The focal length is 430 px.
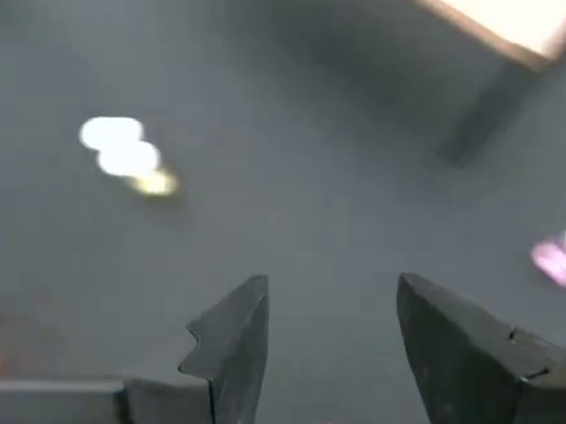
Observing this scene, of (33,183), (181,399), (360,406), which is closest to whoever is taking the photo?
(181,399)

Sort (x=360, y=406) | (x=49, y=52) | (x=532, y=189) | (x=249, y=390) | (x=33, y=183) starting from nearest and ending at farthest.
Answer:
(x=249, y=390) < (x=360, y=406) < (x=532, y=189) < (x=33, y=183) < (x=49, y=52)

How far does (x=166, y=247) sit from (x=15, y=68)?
0.857 ft

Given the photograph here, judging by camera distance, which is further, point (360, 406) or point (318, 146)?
point (318, 146)

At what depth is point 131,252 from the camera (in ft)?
1.206

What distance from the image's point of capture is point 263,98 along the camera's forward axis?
0.401 meters

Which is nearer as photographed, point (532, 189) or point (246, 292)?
point (246, 292)

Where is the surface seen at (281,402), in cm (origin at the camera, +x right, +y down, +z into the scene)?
(-0.1, 14.6, 32.0)

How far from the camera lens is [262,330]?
9.0cm

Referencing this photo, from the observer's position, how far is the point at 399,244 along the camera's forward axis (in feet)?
1.138

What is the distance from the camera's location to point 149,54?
0.429 metres

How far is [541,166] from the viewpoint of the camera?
35.5cm

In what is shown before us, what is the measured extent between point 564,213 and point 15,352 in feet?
1.539

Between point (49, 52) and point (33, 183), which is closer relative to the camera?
point (33, 183)

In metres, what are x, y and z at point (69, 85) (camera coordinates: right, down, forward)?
(-0.213, -0.127, 0.426)

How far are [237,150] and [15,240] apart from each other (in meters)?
0.215

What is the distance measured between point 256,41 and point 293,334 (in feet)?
0.930

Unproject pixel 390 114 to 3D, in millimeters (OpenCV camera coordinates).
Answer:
(98, -89, 383)

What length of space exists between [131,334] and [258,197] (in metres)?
0.155

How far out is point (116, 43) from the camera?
0.437 m

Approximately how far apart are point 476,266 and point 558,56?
0.219m

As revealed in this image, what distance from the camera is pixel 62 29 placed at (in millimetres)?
449

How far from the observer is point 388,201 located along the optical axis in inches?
14.13
